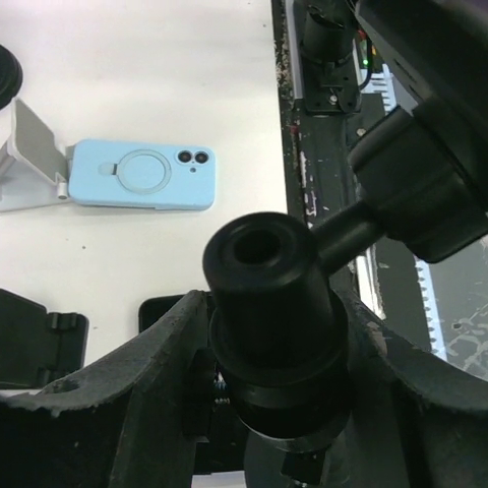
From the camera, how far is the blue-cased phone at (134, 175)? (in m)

0.469 m from the camera.

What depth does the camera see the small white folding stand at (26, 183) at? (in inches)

The depth is 18.3 in.

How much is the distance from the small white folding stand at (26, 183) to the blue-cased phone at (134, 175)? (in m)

Straight line: 0.114 m.

